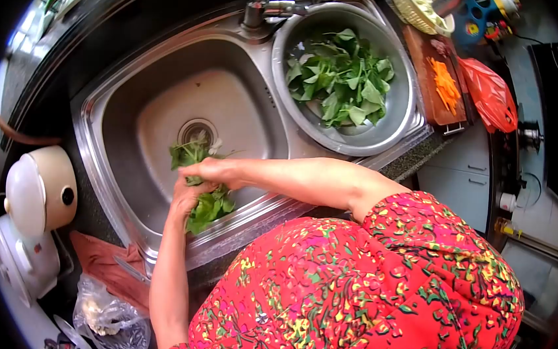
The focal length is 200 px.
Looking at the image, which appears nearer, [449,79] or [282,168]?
[282,168]

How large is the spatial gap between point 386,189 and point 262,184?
186 millimetres

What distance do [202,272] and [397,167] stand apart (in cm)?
48.2

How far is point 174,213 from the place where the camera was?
0.32 meters

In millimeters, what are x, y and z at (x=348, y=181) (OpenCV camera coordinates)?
(90, 9, 253)

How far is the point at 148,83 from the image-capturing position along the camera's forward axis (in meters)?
0.41

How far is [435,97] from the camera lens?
38.3 centimetres

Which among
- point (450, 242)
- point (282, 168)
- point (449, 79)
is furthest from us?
point (449, 79)

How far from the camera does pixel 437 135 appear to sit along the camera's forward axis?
16.74 inches

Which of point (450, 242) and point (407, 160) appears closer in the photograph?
point (450, 242)

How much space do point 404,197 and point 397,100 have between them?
0.36 m

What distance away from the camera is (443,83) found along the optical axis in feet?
1.17

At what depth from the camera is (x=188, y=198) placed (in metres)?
0.34

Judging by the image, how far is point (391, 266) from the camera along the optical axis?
12.7 cm

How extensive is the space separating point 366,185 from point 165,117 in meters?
0.49

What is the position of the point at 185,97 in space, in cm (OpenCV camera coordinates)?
(-24.7, -20.0, 46.1)

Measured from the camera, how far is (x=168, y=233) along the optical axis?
11.93 inches

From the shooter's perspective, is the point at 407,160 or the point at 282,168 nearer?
the point at 282,168

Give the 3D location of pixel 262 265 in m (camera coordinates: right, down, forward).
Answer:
(-0.019, 0.097, 0.201)

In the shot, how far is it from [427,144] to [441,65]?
23.3cm

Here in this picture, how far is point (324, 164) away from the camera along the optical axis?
268 mm

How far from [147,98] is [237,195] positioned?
355mm

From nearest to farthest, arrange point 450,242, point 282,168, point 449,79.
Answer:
1. point 450,242
2. point 282,168
3. point 449,79
